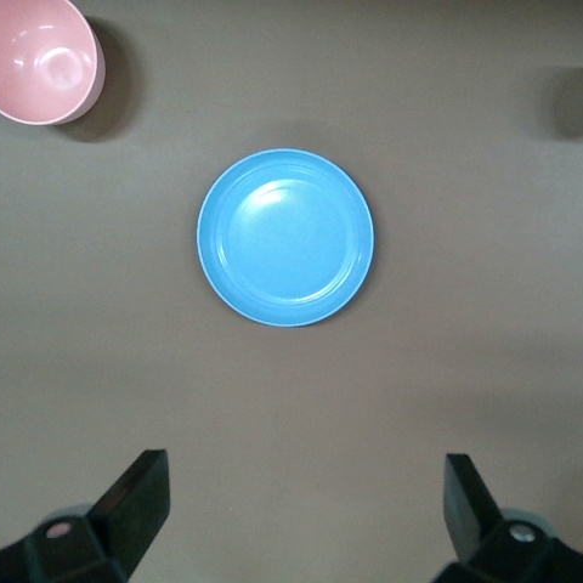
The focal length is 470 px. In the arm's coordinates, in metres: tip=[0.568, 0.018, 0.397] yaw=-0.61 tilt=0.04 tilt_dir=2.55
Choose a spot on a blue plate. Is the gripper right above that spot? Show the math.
Blue plate: pixel (286, 230)
Going straight down, the gripper lands at: (341, 306)
Error right in the image ≈ -0.063 m
Error up in the image ≈ 0.088 m
Image right, in the arm's axes = (cos(yaw), sin(yaw)) = (cos(-0.61), sin(-0.61)) = (0.820, -0.573)
Image up, in the arm's axes = (-sin(yaw), cos(yaw)) = (0.573, 0.820)
Move = error right × image right + error up × image up = -0.063 × (0.820, -0.573) + 0.088 × (0.573, 0.820) = (-0.001, 0.108) m
Goal = tip + move = (0.568, 0.018) + (-0.001, 0.108) = (0.567, 0.126) m
Distance to move = √((-0.001)² + 0.108²) = 0.108 m
Lined up (within 0.02 m)? 0.108 ≥ 0.02, so no
